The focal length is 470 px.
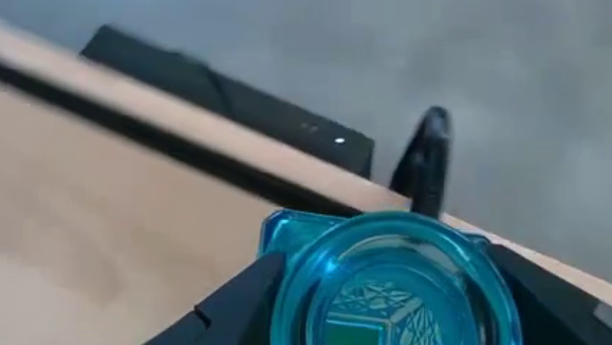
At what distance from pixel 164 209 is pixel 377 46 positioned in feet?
3.882

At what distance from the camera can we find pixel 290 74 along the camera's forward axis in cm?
127.5

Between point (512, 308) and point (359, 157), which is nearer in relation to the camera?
point (512, 308)

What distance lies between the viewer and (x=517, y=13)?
1374 millimetres

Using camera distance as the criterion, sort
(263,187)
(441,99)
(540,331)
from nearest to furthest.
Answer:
(540,331) < (263,187) < (441,99)

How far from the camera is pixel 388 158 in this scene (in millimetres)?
1188

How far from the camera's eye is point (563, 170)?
3.904 ft

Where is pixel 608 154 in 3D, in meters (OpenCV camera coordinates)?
(0.823, -0.049, 1.212)

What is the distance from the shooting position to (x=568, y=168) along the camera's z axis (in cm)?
119.2

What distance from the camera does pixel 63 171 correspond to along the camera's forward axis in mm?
231

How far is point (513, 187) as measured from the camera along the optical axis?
116.8cm

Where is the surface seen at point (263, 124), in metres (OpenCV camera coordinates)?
(-0.059, -0.069, 0.685)

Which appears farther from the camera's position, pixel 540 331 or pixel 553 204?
pixel 553 204

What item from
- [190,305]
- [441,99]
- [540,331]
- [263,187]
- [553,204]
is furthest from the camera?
[441,99]

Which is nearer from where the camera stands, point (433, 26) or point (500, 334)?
point (500, 334)

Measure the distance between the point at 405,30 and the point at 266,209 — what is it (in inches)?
48.38

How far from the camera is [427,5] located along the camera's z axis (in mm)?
1374

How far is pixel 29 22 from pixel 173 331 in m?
1.509

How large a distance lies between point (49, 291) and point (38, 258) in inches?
0.65

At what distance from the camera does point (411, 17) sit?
135.5cm

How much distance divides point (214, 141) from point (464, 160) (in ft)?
3.386

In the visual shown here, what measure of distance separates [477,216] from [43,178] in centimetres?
106.8

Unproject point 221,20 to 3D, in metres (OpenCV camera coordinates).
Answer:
(-0.231, -0.422, 1.336)
